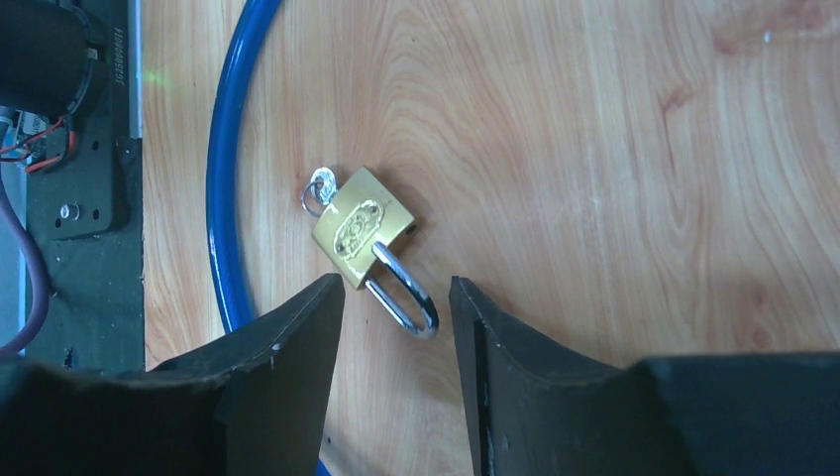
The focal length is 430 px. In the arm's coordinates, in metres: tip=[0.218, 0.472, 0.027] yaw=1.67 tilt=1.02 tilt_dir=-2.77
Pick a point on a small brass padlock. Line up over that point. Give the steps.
Small brass padlock: pixel (366, 225)
Where the gripper would land: (413, 286)
Offset right in the picture ≈ -0.014 m
Offset up in the picture ≈ 0.022 m
Picture right, in the arm's axes = (cos(yaw), sin(yaw)) = (cos(1.67), sin(1.67)) = (-0.099, 0.995)
Picture up, in the arm's axes = (-sin(yaw), cos(yaw)) = (-0.995, -0.099)
Move = offset right × picture right + offset up × picture up = -0.014 × (-0.099, 0.995) + 0.022 × (-0.995, -0.099) = (-0.021, -0.016) m
Target = tip + move = (0.218, 0.472) + (-0.021, -0.016) = (0.197, 0.456) m
Length of the move = √((-0.021)² + (-0.016)²) = 0.026 m
Already lined up (within 0.02 m)? 0.026 ≥ 0.02, so no
